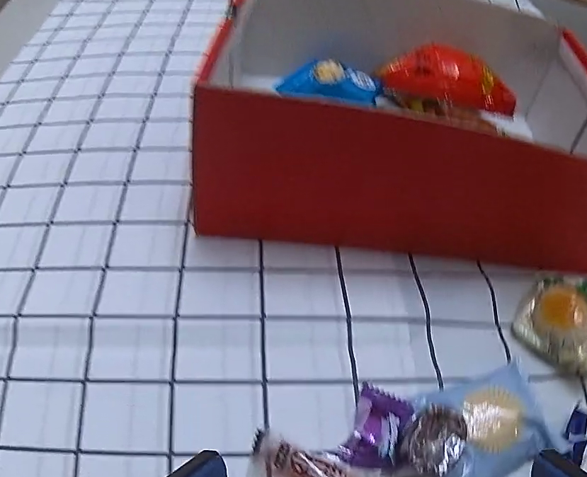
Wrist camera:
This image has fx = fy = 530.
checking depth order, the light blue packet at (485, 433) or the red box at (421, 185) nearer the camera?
the light blue packet
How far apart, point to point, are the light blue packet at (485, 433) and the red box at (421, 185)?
13.5 cm
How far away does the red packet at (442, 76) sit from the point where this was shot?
38.1 cm
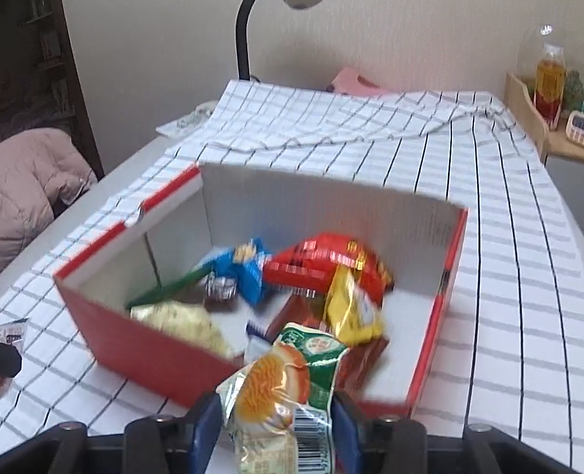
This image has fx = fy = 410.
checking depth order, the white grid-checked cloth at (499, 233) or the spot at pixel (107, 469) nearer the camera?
the spot at pixel (107, 469)
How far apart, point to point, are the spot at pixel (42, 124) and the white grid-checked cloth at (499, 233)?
354.2 cm
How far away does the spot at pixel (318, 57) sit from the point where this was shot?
101.3 cm
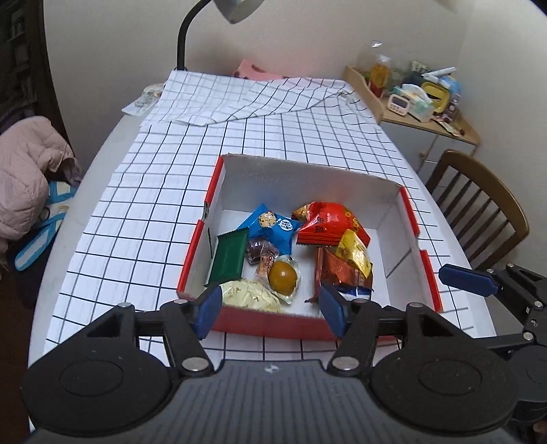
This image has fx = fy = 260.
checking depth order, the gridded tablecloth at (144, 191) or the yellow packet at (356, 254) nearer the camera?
the yellow packet
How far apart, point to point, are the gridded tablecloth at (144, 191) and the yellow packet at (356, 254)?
36.9 cm
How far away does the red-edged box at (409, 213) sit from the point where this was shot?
32.2 cm
